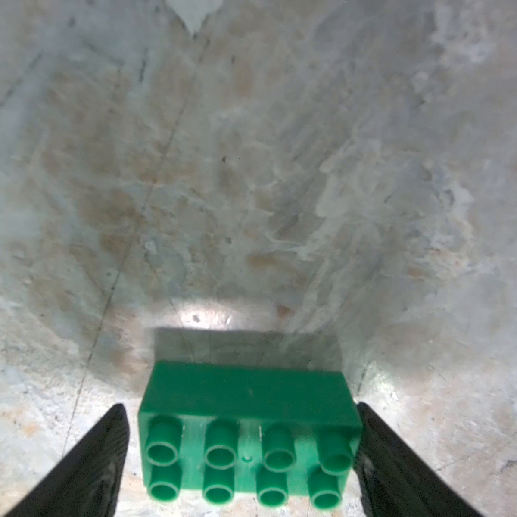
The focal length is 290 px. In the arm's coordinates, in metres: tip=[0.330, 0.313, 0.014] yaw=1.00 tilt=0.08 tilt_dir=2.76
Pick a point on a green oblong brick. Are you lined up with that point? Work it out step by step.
Green oblong brick: pixel (246, 447)
Where the gripper would land: (236, 421)
Offset right in the image ≈ 0.003 m
Offset up in the image ≈ 0.003 m
Image right, in the arm's axes = (cos(yaw), sin(yaw)) = (cos(1.00), sin(1.00)) = (0.540, 0.841)
Image up, in the arm's axes = (-sin(yaw), cos(yaw)) = (-0.841, 0.540)
Move = offset right * image right + offset up * image up = 0.003 * (0.540, 0.841) + 0.003 * (-0.841, 0.540) = (-0.001, 0.004) m
Goal = tip + move = (0.330, 0.313) + (-0.001, 0.004) = (0.329, 0.317) m
Length of the move = sqrt((-0.001)^2 + 0.004^2) = 0.004 m
Lined up (within 0.02 m)? 0.004 < 0.02, so yes
